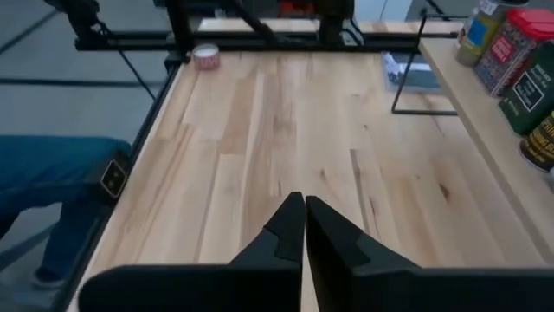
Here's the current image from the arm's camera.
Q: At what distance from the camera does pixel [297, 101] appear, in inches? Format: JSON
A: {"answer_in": 22.7}
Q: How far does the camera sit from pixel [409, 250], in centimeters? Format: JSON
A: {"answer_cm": 37.1}
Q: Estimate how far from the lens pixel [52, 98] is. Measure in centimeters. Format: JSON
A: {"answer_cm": 175.6}
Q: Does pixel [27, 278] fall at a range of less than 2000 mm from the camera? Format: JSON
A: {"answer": true}
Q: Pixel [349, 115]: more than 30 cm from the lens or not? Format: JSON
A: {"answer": true}
